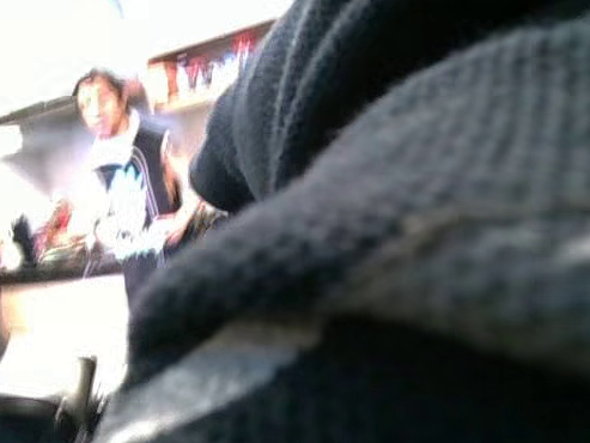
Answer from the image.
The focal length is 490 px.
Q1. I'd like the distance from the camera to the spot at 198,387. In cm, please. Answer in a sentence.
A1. The distance from the camera to the spot at 198,387 is 7.0 centimeters.

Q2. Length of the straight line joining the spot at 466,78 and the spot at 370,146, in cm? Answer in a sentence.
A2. The real-world distance between the spot at 466,78 and the spot at 370,146 is approximately 2.0 centimeters.

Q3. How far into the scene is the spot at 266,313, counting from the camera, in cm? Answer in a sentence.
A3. The spot at 266,313 lies at roughly 7.1 centimeters from the camera.

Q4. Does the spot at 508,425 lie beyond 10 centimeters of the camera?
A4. No

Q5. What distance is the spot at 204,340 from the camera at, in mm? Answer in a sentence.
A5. From the lens, the spot at 204,340 is about 75 millimeters away.

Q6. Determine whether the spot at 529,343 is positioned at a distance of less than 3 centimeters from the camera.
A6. No

